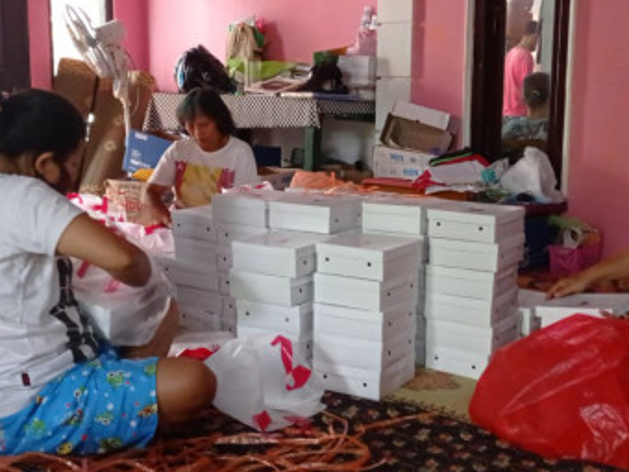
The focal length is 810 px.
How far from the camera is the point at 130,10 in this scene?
636 centimetres

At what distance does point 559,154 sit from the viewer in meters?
4.19

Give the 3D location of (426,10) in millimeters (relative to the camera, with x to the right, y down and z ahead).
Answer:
(633, -1281, 4542)

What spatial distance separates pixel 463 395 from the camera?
2372 mm

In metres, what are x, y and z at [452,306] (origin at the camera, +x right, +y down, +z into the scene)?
(0.43, 0.22, 2.51)

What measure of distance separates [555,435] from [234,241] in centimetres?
111

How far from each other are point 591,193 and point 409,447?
2.46 metres

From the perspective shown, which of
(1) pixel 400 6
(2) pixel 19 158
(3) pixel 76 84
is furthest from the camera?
(3) pixel 76 84

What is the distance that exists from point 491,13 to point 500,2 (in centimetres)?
8

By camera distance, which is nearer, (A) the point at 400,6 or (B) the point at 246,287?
(B) the point at 246,287

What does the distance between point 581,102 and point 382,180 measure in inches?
43.7

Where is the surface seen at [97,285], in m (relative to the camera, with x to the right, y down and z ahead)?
(-0.60, 0.14, 2.37)

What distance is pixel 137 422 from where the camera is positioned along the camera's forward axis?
1.98m

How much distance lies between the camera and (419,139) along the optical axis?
4530 mm

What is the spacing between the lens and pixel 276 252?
94.7 inches

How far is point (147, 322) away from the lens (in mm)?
2388

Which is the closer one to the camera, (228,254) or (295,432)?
(295,432)

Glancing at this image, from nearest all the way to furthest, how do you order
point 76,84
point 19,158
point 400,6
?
point 19,158, point 400,6, point 76,84

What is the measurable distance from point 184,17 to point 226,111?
2.93 metres

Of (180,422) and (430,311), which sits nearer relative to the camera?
(180,422)

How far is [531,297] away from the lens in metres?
2.62

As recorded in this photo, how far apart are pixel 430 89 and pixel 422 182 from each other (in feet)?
2.96

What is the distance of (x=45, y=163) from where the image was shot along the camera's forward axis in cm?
192
